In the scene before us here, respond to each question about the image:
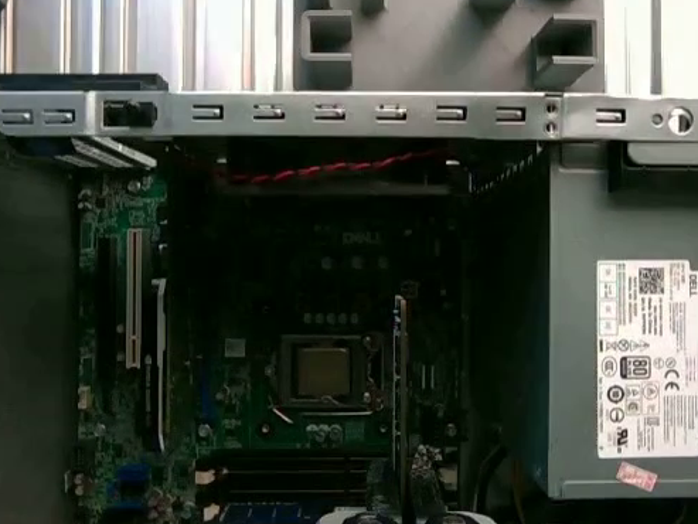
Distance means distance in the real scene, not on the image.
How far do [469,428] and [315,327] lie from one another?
0.398 feet

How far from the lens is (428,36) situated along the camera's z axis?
369 millimetres

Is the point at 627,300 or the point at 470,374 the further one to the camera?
the point at 470,374

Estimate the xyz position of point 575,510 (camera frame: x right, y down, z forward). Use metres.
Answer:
(0.149, 0.163, 0.361)

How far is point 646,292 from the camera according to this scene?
0.710ft

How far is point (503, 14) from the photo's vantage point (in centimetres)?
36.8

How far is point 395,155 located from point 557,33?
198 mm

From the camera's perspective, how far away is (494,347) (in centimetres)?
30.9

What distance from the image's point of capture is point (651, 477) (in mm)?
215

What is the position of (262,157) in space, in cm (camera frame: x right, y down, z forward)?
(-3.3, -4.0, 21.9)

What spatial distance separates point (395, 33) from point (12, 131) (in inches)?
9.72

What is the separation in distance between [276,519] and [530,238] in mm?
227

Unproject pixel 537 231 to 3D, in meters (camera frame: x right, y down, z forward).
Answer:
(0.079, -0.013, 0.234)

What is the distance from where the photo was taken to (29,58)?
375mm

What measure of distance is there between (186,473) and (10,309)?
0.146 m

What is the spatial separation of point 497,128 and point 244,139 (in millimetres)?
94

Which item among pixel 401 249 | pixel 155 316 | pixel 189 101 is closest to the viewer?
pixel 189 101

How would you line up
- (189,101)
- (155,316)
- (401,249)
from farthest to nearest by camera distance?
(401,249) → (155,316) → (189,101)

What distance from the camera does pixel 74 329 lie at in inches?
14.21

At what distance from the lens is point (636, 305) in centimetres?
21.7

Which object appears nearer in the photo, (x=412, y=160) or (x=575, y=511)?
(x=412, y=160)

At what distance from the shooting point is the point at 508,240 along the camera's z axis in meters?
0.279
